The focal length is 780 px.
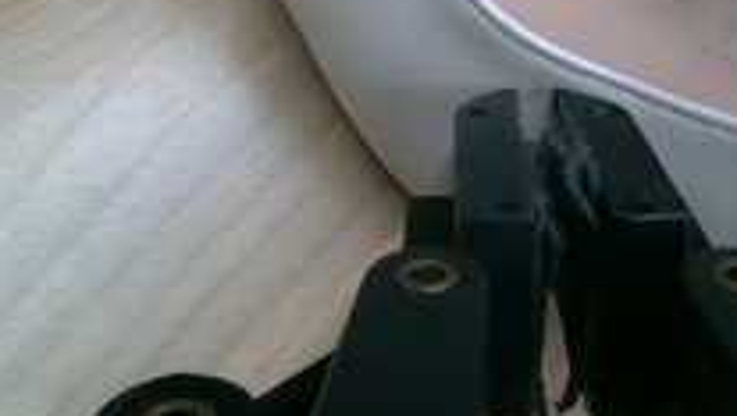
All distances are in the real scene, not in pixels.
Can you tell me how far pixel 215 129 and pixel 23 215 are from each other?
29 millimetres

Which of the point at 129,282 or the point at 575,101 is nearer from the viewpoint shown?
the point at 575,101

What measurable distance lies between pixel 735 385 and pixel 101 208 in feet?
0.293

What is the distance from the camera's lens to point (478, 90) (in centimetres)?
9.8

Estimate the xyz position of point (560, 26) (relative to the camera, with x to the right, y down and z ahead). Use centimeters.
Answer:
(3.0, -2.8, 11.5)

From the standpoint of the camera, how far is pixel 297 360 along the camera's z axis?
11.9 centimetres

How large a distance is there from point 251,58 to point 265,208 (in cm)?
2.5

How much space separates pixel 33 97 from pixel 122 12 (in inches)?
0.75

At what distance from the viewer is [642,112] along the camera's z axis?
0.090 m

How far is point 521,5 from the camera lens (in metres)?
0.115

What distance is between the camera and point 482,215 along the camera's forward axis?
0.074 m

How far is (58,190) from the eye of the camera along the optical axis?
0.115m

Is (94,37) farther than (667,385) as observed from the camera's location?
Yes

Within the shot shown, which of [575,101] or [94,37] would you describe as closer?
[575,101]

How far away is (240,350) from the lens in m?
0.117

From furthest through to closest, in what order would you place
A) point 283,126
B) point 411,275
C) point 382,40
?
point 283,126 → point 382,40 → point 411,275

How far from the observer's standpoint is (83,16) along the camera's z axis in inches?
4.84

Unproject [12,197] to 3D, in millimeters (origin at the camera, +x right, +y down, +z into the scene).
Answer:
(-49, -2, 113)

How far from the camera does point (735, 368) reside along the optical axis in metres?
0.059

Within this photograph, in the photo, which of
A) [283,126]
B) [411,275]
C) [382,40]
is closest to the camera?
[411,275]

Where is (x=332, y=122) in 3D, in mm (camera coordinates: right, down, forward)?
(-6, -14, 131)

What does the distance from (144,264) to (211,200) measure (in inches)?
0.53

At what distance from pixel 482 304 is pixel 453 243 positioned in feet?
0.046
